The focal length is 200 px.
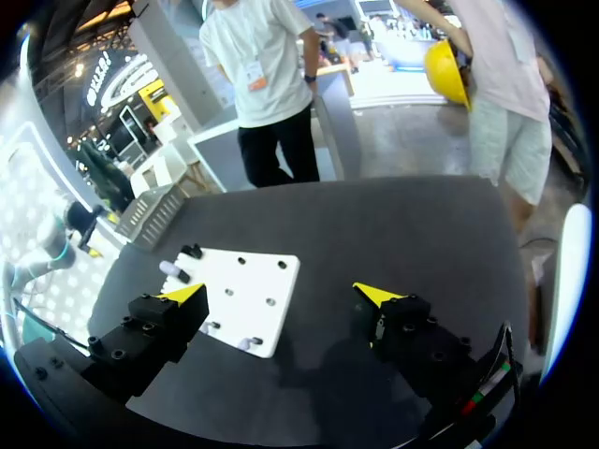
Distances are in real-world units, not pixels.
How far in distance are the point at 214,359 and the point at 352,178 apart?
1.33 m

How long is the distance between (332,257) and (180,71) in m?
3.52

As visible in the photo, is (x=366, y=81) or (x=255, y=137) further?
(x=366, y=81)

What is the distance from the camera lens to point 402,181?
31.4 cm

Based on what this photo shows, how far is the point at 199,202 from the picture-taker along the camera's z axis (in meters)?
0.56

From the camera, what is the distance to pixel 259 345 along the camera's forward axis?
0.740ft

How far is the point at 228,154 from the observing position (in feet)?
5.57

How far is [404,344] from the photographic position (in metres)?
0.05

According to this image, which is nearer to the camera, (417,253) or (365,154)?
(417,253)

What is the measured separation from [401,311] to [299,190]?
36.4 cm

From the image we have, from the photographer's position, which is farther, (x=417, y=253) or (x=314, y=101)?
(x=314, y=101)

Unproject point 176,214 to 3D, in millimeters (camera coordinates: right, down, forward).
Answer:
(-364, -12, 576)

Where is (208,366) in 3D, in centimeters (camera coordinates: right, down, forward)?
(-12.3, 22.9, 22.5)

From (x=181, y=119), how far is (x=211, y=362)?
4.30 m

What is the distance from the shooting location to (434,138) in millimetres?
1321

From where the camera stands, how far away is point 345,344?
19.4 cm

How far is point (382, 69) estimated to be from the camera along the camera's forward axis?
2.48 metres
